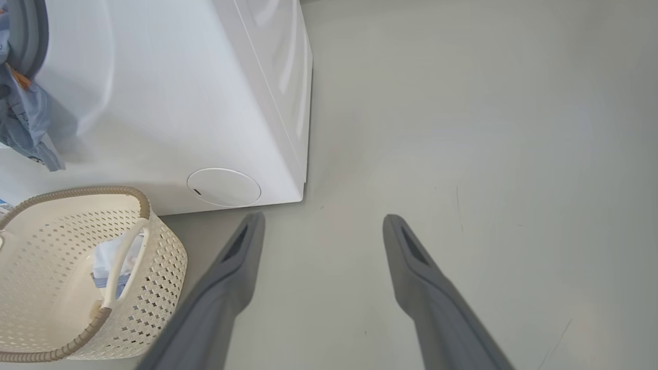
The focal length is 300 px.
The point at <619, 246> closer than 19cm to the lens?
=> no
